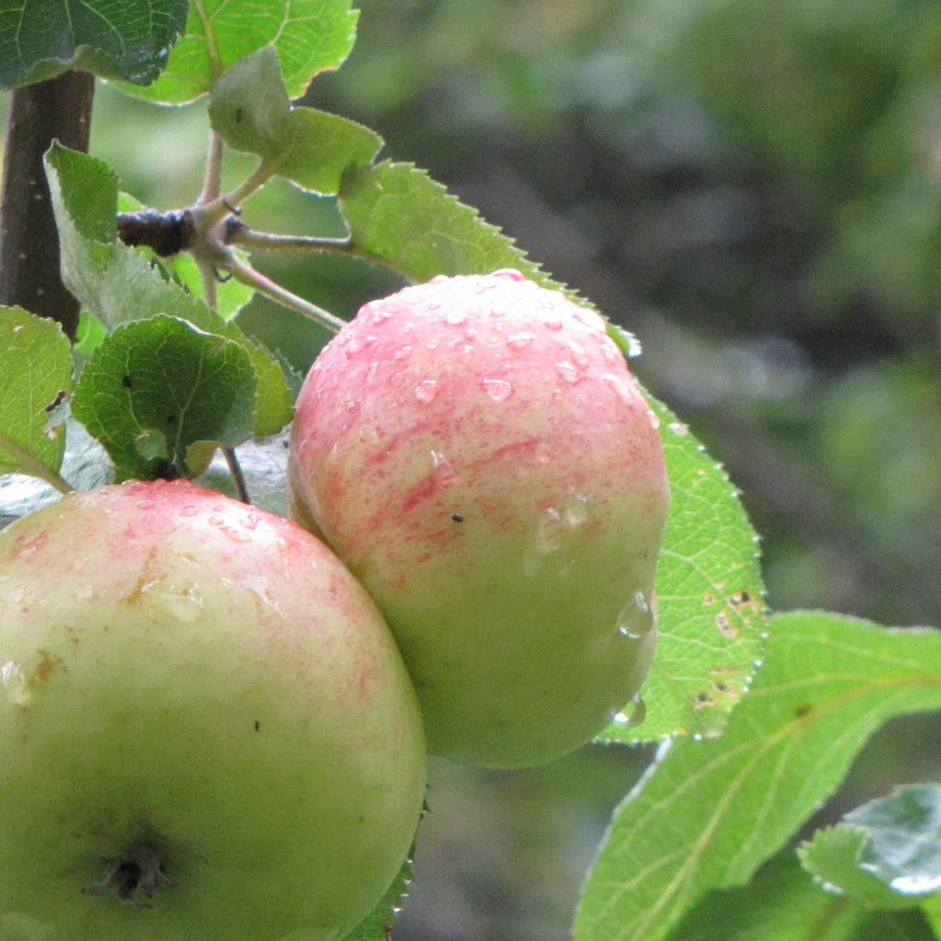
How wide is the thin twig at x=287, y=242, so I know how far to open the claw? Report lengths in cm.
0.2

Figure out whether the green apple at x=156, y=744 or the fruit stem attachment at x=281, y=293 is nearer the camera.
green apple

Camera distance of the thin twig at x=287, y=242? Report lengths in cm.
39.2

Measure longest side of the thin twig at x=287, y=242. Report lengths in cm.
2.0

